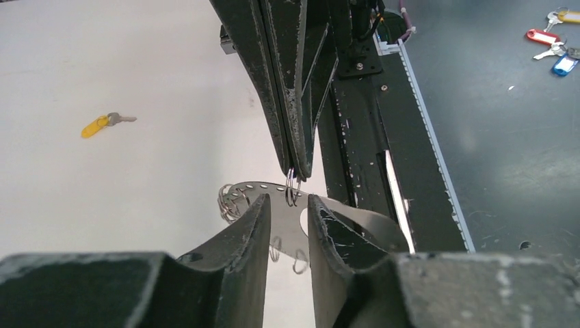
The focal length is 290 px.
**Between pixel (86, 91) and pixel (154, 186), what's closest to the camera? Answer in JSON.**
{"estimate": "pixel (154, 186)"}

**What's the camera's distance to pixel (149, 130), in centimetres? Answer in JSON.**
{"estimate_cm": 46.9}

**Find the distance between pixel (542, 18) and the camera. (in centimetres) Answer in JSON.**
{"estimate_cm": 48.7}

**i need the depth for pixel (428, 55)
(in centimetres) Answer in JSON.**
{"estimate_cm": 47.8}

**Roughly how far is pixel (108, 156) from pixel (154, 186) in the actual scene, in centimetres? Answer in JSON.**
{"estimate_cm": 10.2}

